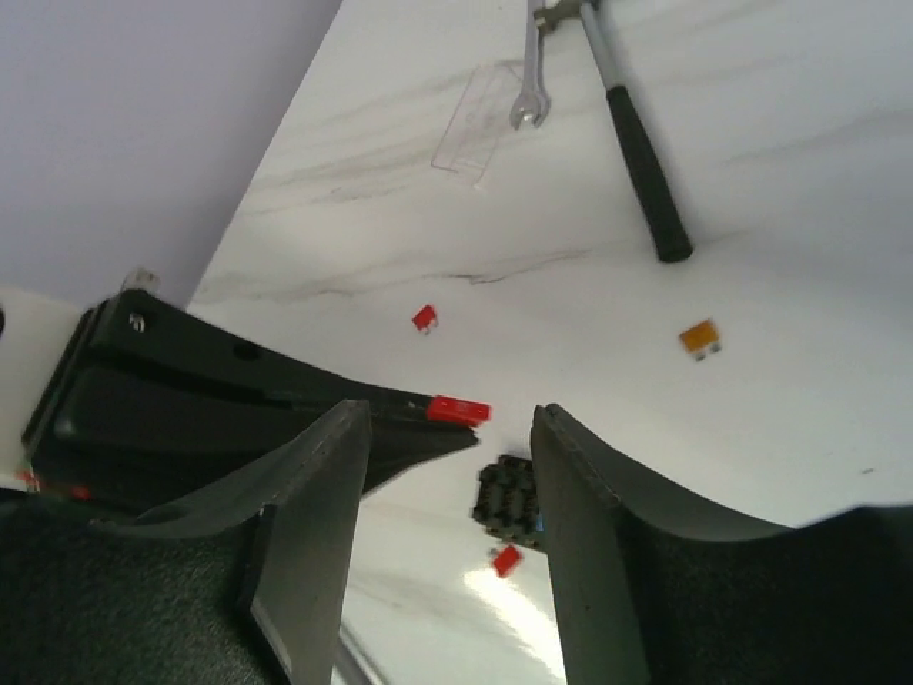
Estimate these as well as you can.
> Please report the distance between the fingertips and the hammer located at (629, 122). Use inches. No need to be exact.
12 in in a straight line.
